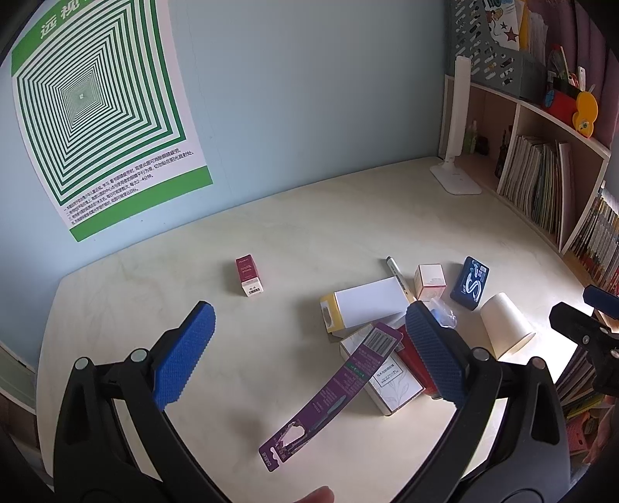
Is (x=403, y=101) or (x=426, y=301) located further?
(x=403, y=101)

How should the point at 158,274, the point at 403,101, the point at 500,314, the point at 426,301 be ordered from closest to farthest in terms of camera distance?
the point at 500,314
the point at 426,301
the point at 158,274
the point at 403,101

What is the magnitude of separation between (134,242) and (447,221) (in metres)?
0.798

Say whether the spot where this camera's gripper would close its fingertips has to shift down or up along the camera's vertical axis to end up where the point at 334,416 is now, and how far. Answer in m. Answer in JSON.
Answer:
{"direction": "down", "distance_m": 0.142}

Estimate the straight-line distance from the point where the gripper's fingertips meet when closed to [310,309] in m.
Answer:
0.234

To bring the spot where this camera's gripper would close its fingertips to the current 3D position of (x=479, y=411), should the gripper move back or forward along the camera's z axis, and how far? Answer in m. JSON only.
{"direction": "back", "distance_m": 0.091}

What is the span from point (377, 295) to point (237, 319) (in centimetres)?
21.8

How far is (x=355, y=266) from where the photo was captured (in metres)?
0.403

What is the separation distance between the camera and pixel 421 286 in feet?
1.042

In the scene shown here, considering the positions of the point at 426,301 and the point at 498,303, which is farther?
the point at 426,301

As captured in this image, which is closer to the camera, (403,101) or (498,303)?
(498,303)

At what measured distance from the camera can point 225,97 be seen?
41.4 centimetres

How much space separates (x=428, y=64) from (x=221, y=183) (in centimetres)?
66.0

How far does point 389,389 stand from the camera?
211 millimetres

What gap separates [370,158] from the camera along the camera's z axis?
0.631 meters

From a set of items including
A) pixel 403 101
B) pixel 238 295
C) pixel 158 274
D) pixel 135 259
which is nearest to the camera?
pixel 238 295

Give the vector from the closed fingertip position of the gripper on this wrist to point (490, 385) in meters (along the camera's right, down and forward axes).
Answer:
(0.055, 0.009, -0.084)

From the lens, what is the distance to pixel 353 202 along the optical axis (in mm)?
534

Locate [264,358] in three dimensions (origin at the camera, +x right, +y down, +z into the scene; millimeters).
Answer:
(-64, 162, 302)

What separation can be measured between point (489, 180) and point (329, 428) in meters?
0.744

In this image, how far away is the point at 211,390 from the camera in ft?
0.873

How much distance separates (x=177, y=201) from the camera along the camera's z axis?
1.712ft

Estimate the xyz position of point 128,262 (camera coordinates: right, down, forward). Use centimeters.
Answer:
(-46.5, 5.2, 47.7)

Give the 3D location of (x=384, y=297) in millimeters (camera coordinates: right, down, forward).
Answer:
(102, 76, 311)

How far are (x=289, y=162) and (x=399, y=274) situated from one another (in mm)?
375

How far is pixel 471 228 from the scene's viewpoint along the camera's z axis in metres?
0.431

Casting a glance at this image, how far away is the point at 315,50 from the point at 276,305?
1.714 ft
